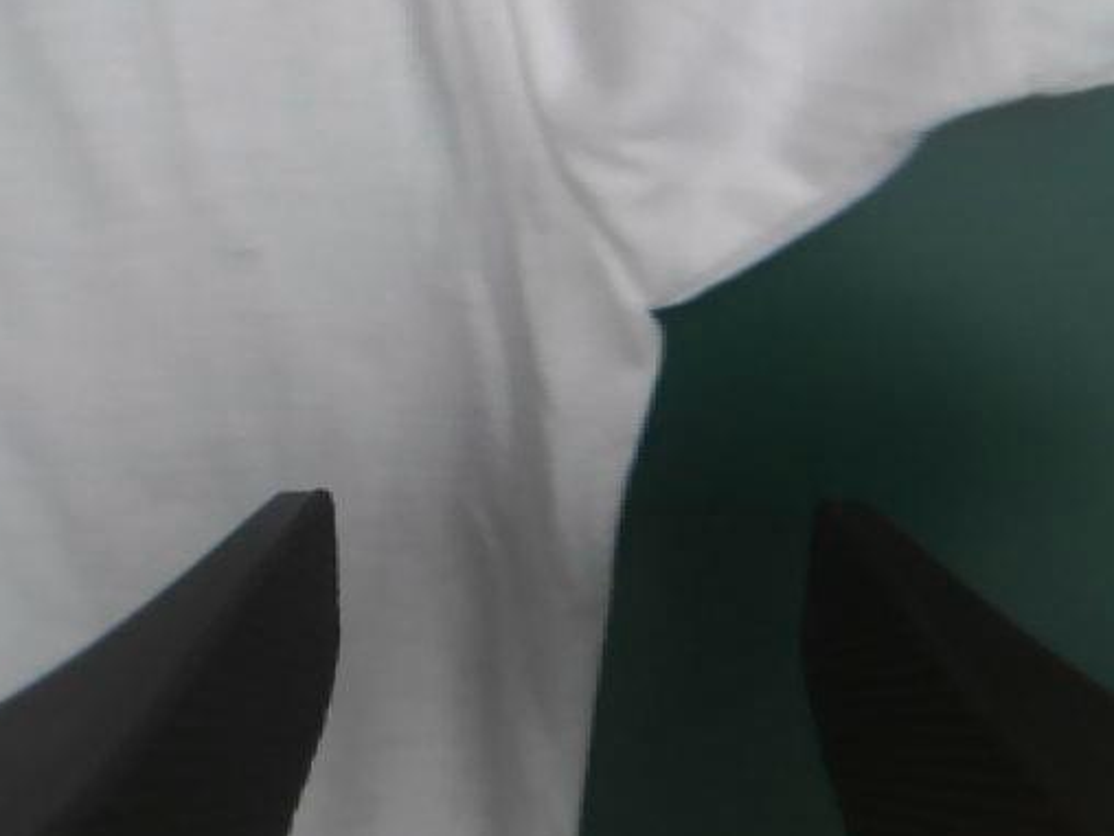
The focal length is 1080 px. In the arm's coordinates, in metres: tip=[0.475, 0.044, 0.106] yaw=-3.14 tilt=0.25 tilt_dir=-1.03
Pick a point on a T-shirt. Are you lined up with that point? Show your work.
T-shirt: pixel (191, 143)
Going straight down, the gripper lands at: (590, 508)
Error right in the image ≈ -0.055 m
Error up in the image ≈ 0.047 m
Image right, in the arm's axes = (cos(yaw), sin(yaw)) = (cos(-3.14), sin(-3.14)) = (-1.000, -0.002)
Image up, in the arm's axes = (-sin(yaw), cos(yaw)) = (0.002, -1.000)
Move = error right · image right + error up · image up = -0.055 · (-1.000, -0.002) + 0.047 · (0.002, -1.000) = (0.055, -0.047) m
New position = tip + move = (0.475, 0.044) + (0.055, -0.047) = (0.530, -0.003) m
Length of the move = √(0.055² + (-0.047)²) = 0.072 m
Lined up (within 0.02 m)? 0.072 ≥ 0.02, so no
